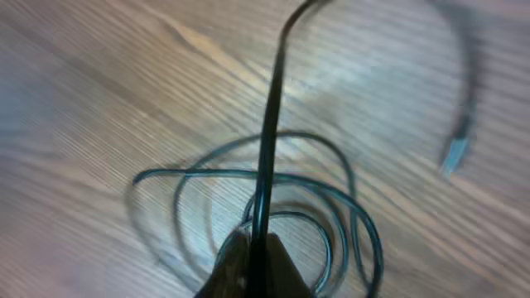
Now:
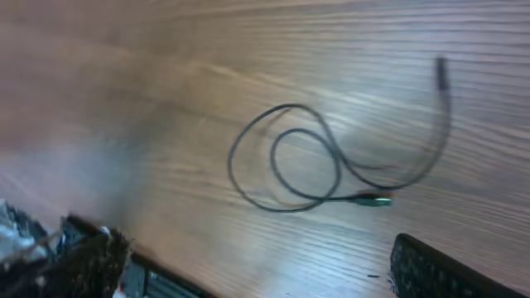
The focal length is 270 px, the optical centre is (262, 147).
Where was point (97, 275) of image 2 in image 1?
on the gripper
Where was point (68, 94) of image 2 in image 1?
out of view
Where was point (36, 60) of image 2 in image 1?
out of view
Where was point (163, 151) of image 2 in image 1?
[59, 144]
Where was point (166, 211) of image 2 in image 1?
[44, 241]
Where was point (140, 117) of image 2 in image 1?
[28, 74]
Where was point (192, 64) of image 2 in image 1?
[147, 12]
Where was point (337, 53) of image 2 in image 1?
[407, 78]
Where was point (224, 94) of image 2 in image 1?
[190, 83]
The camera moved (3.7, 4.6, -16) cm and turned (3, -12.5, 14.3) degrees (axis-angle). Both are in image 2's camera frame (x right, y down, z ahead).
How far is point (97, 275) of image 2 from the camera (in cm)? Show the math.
Same point in image 1: it moves with the camera, so can't triangulate
Estimated depth ≈ 8.1 cm
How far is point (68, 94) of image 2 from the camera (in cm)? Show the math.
Same point in image 1: out of view, so can't triangulate
Estimated depth ≈ 53.8 cm
